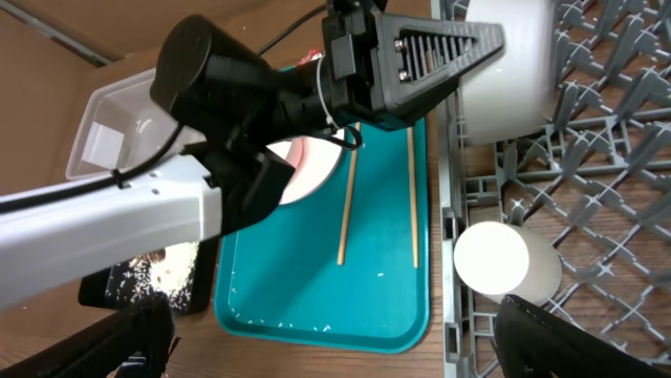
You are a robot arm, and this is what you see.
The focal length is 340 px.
Q1. Lateral offset direction of the dish rack at (x=577, y=179) relative to the TCP: left or right?
A1. right

Q2. Report the depth value at the white cup at (x=506, y=258).
A2. 25.7 centimetres

Q3. left or right for the white cup at (x=506, y=258)
A3. right

